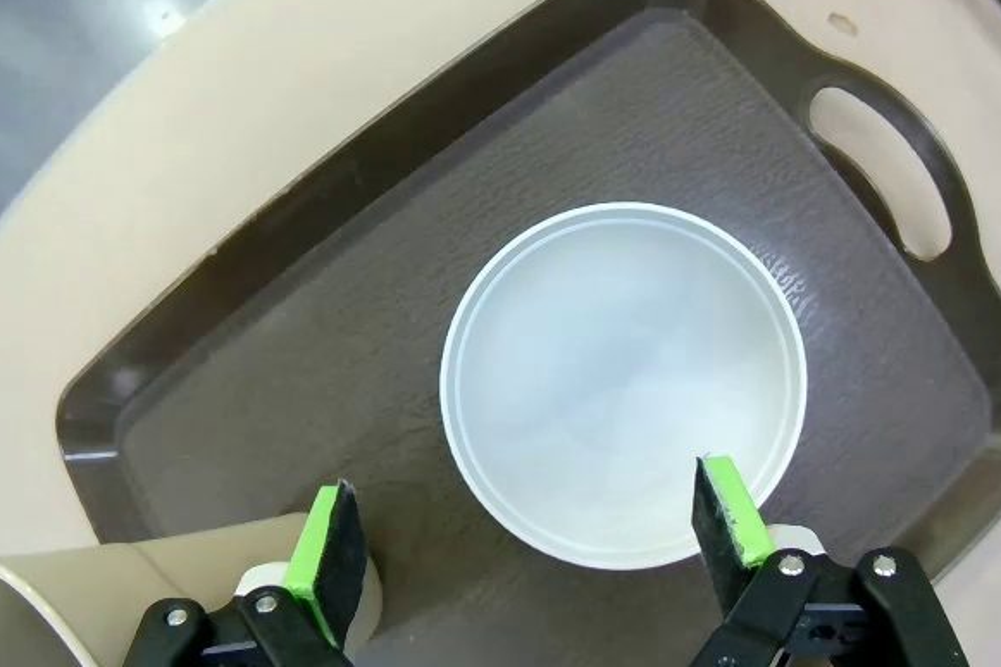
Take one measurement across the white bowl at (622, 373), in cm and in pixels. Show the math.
True span: about 11.4 cm
Opposite edges: (475, 496), (765, 271)
Span in the image = sqrt((765 - 475)^2 + (496 - 271)^2) = 367 px
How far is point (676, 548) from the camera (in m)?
0.17
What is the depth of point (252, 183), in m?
0.29
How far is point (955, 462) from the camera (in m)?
0.20
